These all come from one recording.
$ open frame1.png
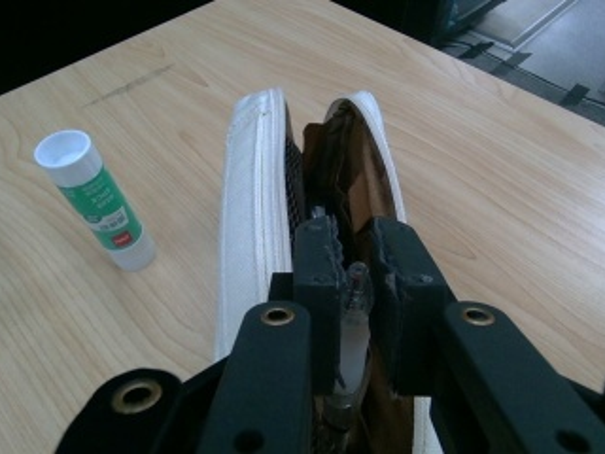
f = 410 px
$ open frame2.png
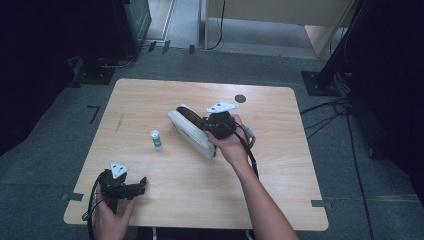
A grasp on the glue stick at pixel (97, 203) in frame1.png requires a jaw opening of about 2.3 cm.
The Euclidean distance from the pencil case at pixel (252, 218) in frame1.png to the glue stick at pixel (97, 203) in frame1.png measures 10.9 cm.
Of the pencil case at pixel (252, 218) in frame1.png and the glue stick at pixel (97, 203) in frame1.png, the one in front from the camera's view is the pencil case.
